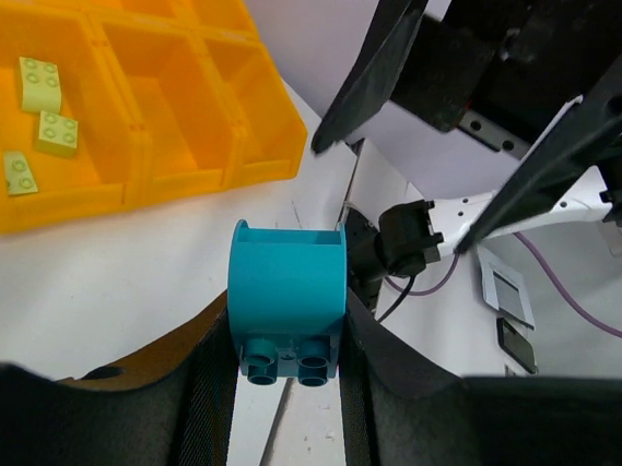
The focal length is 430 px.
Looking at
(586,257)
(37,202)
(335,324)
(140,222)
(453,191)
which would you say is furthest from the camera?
(586,257)

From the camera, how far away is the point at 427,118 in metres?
0.234

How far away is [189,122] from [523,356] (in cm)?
86.1

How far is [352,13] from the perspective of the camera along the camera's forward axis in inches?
25.88

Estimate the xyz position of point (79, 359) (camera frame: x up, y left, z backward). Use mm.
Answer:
(-105, 192, -348)

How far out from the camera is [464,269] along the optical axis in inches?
36.27

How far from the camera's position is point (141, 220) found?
17.21 inches

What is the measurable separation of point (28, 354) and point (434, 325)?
0.613 meters

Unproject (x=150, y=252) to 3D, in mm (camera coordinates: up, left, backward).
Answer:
(-20, 163, -430)

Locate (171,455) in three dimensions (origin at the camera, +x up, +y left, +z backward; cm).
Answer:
(-3.7, 2.3, -6.9)

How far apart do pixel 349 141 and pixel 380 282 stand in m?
0.302

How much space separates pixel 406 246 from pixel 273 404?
0.801 ft

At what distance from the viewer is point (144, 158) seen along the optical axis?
38.7 centimetres

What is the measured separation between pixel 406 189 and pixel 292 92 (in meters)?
0.296

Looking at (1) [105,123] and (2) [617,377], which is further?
(2) [617,377]

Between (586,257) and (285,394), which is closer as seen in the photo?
(285,394)

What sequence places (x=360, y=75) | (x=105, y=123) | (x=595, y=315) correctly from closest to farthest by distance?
1. (x=360, y=75)
2. (x=105, y=123)
3. (x=595, y=315)

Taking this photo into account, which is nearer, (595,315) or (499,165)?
(499,165)

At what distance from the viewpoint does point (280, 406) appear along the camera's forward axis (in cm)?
46.6

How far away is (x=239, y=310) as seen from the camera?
0.113 metres

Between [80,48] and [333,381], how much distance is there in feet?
1.476

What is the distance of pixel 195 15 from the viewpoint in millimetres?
605

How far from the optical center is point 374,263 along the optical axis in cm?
59.2
